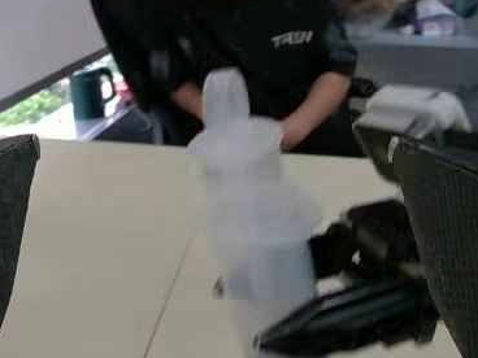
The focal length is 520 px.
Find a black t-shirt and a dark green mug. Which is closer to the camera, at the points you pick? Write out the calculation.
Black t-shirt: pixel (282, 34), depth ≈ 103.9 cm
Dark green mug: pixel (85, 86), depth ≈ 146.2 cm
Comparison: 103.9 < 146.2
Closer: black t-shirt
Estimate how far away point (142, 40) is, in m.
1.06
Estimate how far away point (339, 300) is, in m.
0.20
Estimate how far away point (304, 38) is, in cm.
105.1
